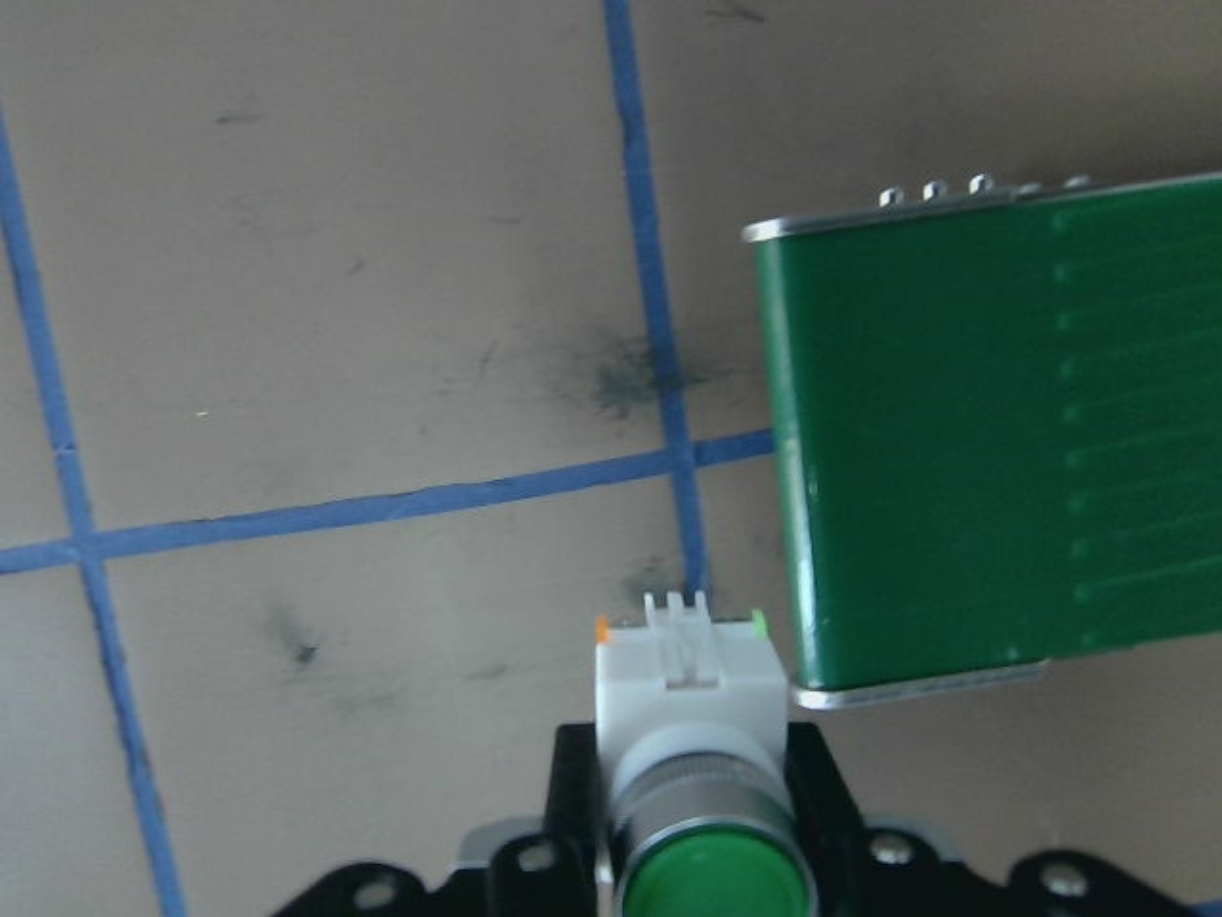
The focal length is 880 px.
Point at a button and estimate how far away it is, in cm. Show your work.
Location: (692, 755)
Edges: (600, 768), (784, 750)
Size in pixels = sqrt((784 - 600)^2 + (768 - 750)^2) = 185 px
True size: about 2.9 cm
Depth = focal length * true size / size in pixels = 880 * 2.9 / 185 = 13.8 cm
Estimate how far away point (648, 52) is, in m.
0.332
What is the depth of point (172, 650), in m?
0.361
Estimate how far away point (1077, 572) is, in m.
0.292
